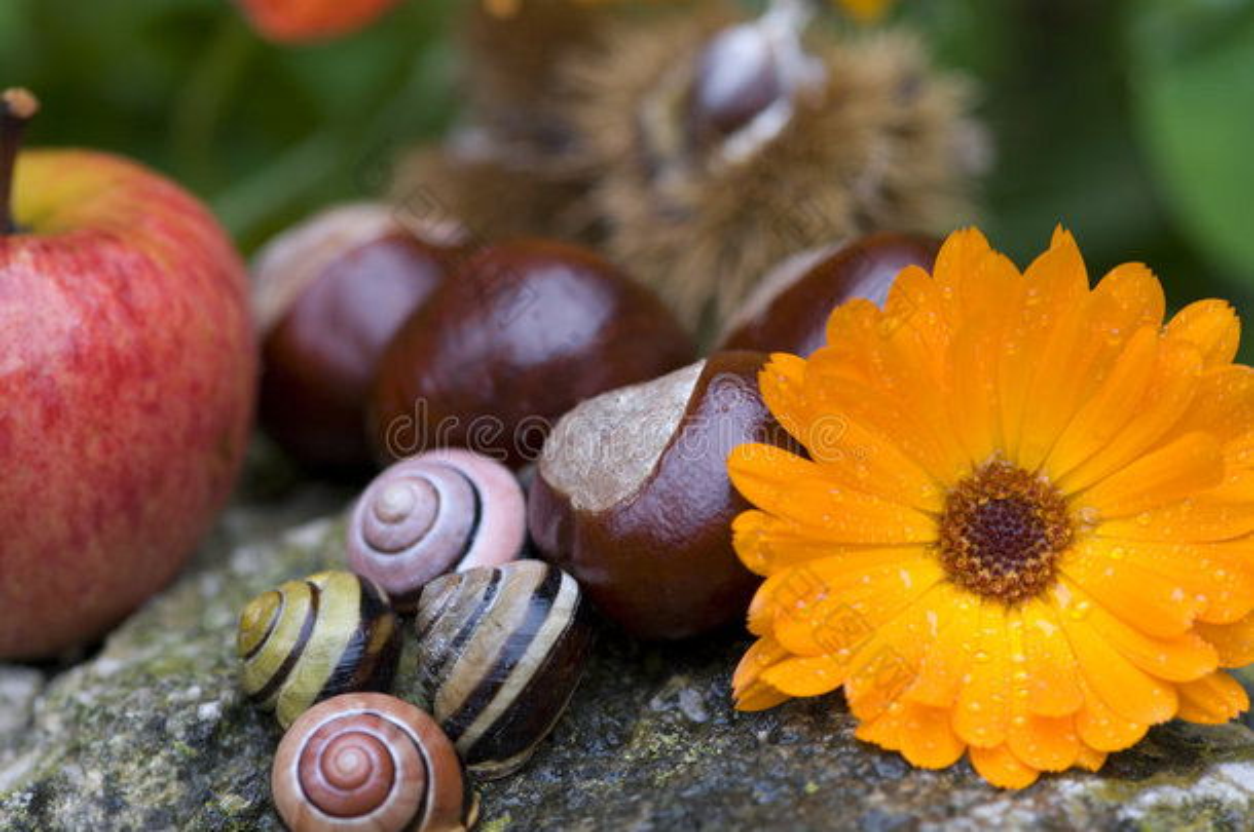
Q1. Find out if the horse chestnut at 654,496 is farther than 110 mm from the camera
Answer yes or no.
A1. Yes

Q2. distance from camera to the surface at 1242,446?
A2. ~179 mm

Q3. Looking at this photo, is the spiky chestnut husk at 782,181 farther from the camera than the orange petal at 1037,329? Answer yes or no.
A3. Yes

Q4. Can you tell if the surface at 227,356 is closer to the camera than the striped snail shell at 500,658? Answer yes or no.
A4. No

